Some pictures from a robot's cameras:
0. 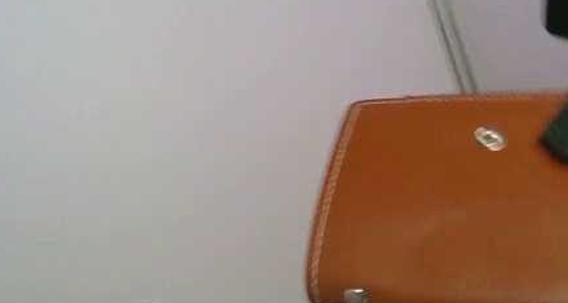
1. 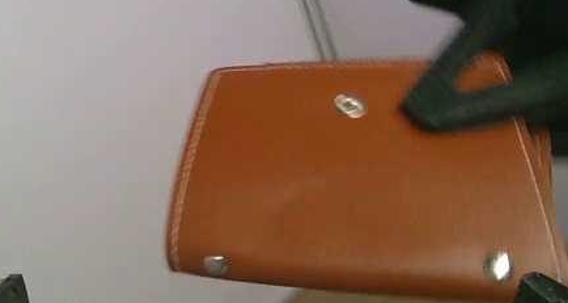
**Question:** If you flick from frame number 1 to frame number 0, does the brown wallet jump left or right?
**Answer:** Right.

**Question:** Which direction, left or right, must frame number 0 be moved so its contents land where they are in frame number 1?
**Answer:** Left.

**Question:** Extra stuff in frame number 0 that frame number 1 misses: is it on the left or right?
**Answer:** Left.

